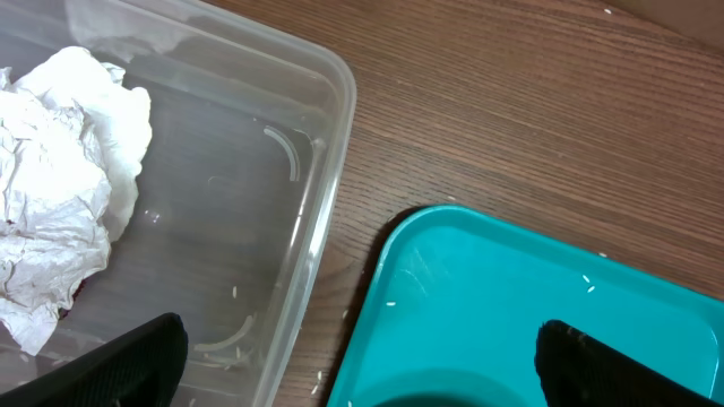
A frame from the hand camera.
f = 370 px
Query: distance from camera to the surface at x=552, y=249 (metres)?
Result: That's 0.261 m.
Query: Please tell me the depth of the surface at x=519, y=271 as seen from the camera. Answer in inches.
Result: The depth is 10.5 in.
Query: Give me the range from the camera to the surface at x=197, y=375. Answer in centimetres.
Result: Roughly 22.9 cm from the viewpoint.
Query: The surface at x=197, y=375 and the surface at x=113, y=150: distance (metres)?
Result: Approximately 0.145 m.
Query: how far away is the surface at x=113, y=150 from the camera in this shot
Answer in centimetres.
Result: Approximately 20.8 cm.
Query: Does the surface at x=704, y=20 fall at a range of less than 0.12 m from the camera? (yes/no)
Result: No
